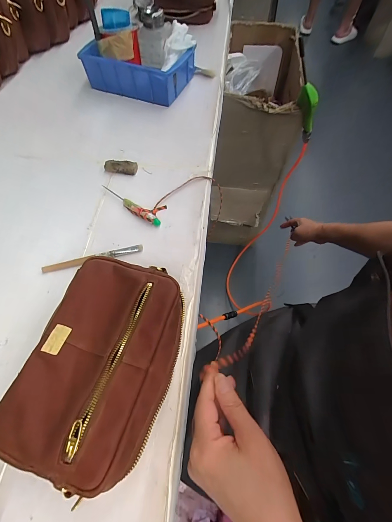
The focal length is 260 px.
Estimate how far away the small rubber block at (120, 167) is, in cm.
41.8
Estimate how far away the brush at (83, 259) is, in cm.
34.4
